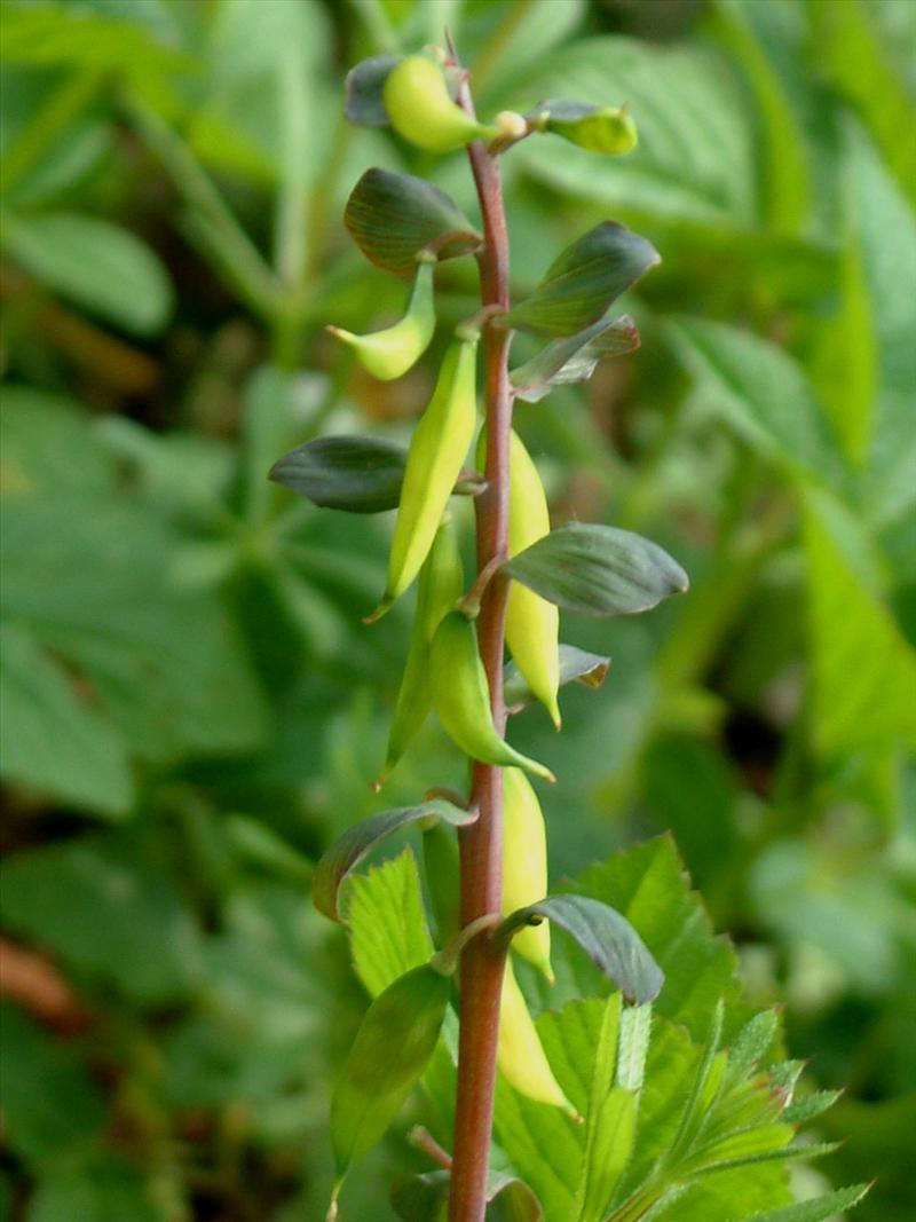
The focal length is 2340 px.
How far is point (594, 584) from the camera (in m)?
0.17
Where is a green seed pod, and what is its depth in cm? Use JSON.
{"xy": [524, 601], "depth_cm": 17.1}
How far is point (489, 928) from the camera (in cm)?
17.1
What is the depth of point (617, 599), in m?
0.17
